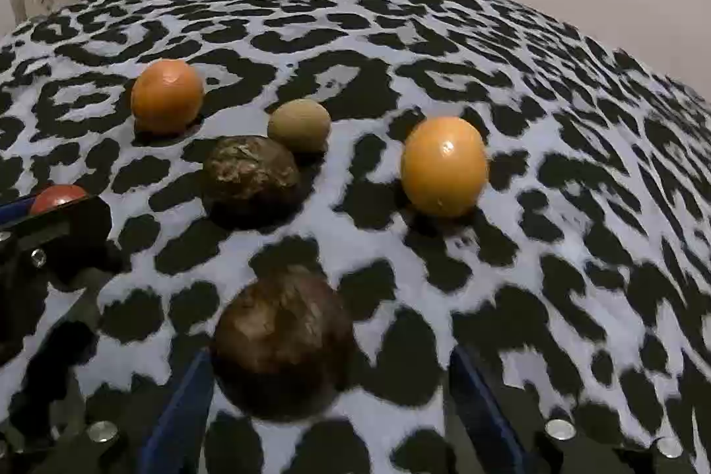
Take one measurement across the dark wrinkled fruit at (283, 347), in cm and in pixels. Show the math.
Actual size ≈ 4.3 cm
Edges: (258, 280), (308, 414)
Size in pixels = √((308 − 258)² + (414 − 280)²) = 143 px
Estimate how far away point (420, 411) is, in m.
0.117
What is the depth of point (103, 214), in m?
0.124
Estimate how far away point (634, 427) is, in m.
0.108
